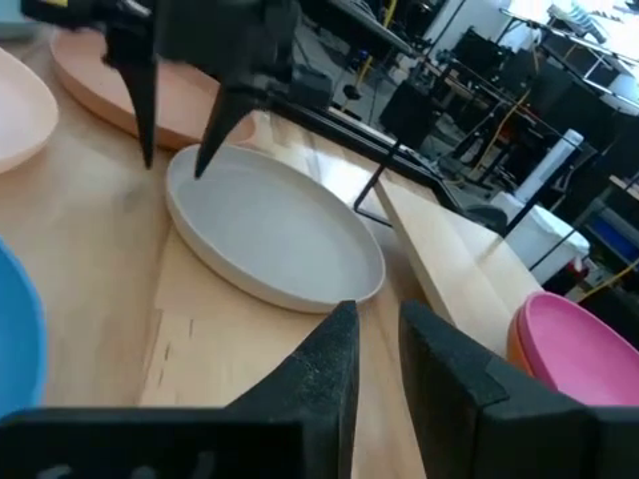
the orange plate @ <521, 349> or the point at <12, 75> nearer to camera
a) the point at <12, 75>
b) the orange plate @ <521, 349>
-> b)
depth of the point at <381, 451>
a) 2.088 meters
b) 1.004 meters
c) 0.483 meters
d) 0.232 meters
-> d)
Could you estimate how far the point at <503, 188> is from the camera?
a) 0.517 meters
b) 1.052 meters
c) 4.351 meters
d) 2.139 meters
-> c)
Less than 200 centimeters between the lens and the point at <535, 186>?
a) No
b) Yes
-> a)
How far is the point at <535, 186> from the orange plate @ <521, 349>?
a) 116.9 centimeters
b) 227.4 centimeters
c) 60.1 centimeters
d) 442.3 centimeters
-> d)
